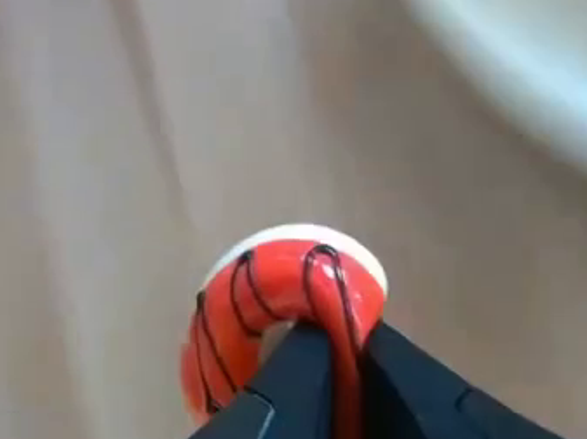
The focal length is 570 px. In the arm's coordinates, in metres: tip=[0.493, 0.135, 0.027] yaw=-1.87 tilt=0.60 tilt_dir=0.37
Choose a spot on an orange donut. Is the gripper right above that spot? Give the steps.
Orange donut: at (283, 314)
Where the gripper would land: (382, 344)
Error right in the image ~ -0.007 m
Error up in the image ~ 0.007 m
Image right, in the arm's axes = (cos(yaw), sin(yaw)) = (cos(-1.87), sin(-1.87)) = (-0.295, -0.956)
Image up, in the arm's axes = (-sin(yaw), cos(yaw)) = (0.956, -0.295)
Move = error right * image right + error up * image up = -0.007 * (-0.295, -0.956) + 0.007 * (0.956, -0.295) = (0.009, 0.005) m
Goal = tip + move = (0.493, 0.135) + (0.009, 0.005) = (0.502, 0.140) m
Length of the move = sqrt(0.009**2 + 0.005**2) = 0.010 m
Lined up (within 0.02 m)? 0.010 < 0.02, so yes
